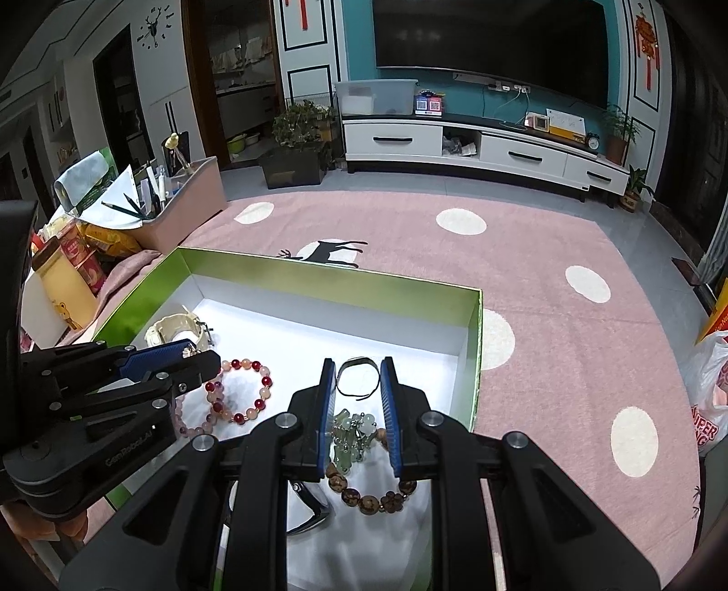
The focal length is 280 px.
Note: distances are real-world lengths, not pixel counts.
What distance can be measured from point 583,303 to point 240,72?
4441mm

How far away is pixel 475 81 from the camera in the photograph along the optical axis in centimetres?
132.0

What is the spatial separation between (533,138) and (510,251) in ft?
5.05

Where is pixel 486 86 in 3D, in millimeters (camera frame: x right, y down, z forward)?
(833, -1380, 1325)

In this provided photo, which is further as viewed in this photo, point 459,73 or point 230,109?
point 230,109

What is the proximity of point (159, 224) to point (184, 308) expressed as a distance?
0.628ft

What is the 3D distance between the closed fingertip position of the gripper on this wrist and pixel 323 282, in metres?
0.09

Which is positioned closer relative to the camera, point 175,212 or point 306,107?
point 175,212

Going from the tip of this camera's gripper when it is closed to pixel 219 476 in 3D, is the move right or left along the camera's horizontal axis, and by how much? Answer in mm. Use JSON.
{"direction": "left", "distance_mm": 39}

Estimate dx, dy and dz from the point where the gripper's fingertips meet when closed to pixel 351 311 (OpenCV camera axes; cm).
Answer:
(-0.8, -2.4, 8.2)

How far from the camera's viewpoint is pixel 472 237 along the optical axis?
334 millimetres

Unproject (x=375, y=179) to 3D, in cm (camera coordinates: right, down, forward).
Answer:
(9.0, -70.9, 161.7)

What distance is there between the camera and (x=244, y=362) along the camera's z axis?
213 mm

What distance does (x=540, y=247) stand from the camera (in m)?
0.31

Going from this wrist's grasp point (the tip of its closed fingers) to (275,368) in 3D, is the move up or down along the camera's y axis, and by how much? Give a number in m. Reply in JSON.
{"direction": "down", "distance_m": 0.022}

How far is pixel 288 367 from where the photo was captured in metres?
0.21

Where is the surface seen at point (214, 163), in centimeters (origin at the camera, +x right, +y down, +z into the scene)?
(-25.6, -23.3, 40.6)

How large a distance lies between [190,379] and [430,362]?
16.7cm

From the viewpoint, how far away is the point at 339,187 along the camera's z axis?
1563mm

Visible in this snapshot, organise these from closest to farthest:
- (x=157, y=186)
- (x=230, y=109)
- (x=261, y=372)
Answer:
(x=261, y=372) → (x=157, y=186) → (x=230, y=109)

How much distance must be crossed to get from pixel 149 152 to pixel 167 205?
2.98 meters

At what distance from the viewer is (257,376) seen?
0.689 ft

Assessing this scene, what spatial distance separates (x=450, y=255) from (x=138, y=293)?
33.0 centimetres

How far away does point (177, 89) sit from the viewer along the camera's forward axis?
5.196ft

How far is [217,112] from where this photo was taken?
1983 mm

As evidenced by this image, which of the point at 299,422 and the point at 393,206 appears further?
the point at 393,206

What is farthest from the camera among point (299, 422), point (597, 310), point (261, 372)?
point (597, 310)
